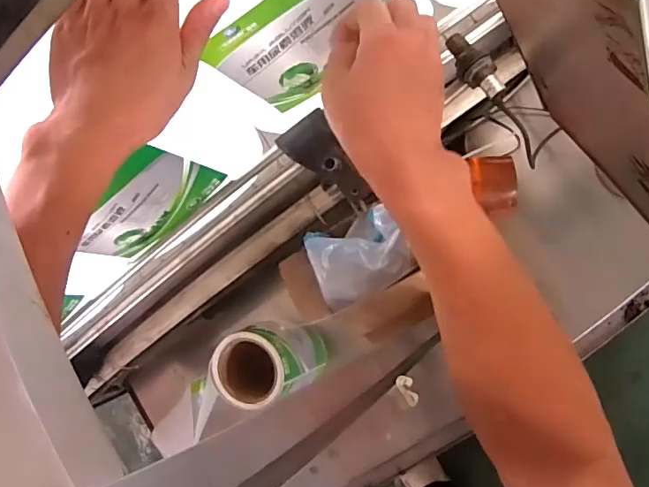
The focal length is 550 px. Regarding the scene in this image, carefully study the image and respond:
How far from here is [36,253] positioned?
28.2 centimetres

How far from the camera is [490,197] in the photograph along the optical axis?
2.163ft

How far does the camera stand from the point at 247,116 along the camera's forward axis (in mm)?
635

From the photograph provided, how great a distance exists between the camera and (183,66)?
13.08 inches

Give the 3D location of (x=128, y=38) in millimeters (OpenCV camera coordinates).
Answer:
(-126, -128, 313)

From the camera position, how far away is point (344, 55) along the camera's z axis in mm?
363

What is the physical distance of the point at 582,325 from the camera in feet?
2.345

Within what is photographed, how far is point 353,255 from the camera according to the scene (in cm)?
66.5

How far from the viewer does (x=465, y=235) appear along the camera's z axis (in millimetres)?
334

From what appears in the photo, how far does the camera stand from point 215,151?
541 millimetres
